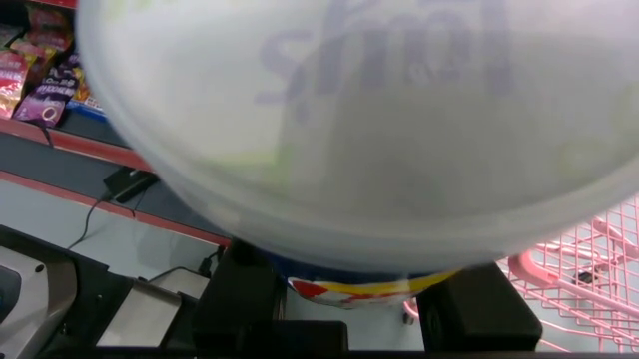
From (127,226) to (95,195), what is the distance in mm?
145

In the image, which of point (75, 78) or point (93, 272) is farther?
point (75, 78)

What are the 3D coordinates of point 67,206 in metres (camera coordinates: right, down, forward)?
(-0.896, 0.100, 1.181)

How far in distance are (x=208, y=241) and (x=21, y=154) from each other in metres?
0.739

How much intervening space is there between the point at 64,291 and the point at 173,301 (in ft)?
0.363

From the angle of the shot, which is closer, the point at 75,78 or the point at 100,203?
the point at 75,78

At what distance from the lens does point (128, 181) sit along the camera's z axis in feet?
3.553

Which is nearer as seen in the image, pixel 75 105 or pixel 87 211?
pixel 75 105

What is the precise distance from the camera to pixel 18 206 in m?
1.194

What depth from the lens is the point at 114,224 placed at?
3.790ft

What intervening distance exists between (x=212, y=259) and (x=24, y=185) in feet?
2.490

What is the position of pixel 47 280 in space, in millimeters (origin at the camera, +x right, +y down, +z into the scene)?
(-253, 96, 310)

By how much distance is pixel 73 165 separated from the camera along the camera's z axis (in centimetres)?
113.6

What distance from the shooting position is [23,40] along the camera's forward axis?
825mm

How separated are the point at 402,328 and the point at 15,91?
1.186 metres

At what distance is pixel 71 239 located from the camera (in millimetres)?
1145

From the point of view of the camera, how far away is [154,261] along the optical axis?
110.4 cm

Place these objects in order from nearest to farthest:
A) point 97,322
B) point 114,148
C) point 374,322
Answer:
1. point 97,322
2. point 114,148
3. point 374,322

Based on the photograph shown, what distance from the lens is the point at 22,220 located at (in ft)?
3.859

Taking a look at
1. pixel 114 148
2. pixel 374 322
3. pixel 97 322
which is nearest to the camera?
pixel 97 322

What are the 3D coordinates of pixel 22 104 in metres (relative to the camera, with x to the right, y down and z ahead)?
(-0.668, -0.171, 0.748)

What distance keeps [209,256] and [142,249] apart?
0.785ft

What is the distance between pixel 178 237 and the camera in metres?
1.127
